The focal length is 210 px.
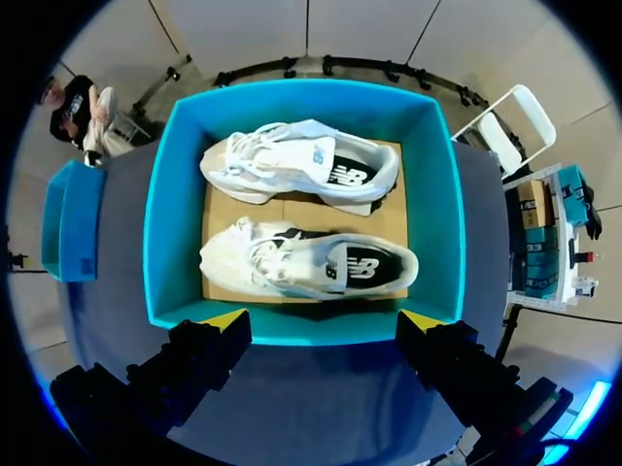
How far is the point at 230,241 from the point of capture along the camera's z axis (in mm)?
237

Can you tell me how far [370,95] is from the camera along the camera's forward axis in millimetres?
217

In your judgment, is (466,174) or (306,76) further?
(306,76)

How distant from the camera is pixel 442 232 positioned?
231mm

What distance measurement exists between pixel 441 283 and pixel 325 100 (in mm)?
289

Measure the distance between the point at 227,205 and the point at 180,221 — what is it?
9.0 centimetres

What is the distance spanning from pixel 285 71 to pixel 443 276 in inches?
66.52

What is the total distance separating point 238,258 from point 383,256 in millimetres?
188

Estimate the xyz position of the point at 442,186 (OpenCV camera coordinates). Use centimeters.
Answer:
(15.2, -6.7, 22.6)

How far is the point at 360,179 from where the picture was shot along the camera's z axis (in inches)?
11.30

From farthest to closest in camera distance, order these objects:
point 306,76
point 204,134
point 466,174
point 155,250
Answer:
point 306,76
point 466,174
point 204,134
point 155,250

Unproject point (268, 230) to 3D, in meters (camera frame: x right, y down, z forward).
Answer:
(-0.073, -0.011, 0.263)

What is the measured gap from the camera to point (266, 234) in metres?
0.257

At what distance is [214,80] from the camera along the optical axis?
1.094 metres

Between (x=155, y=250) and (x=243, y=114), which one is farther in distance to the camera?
(x=243, y=114)

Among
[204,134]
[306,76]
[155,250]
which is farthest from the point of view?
[306,76]

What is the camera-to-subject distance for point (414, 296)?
0.301m

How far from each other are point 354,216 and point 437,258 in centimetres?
14.7

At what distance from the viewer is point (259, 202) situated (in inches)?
11.94

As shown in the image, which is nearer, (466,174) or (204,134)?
(204,134)

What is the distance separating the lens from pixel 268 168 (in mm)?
218

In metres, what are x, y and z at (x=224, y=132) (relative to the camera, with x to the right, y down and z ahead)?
(-0.171, -0.182, 0.284)

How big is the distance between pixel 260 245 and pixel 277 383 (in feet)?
0.883
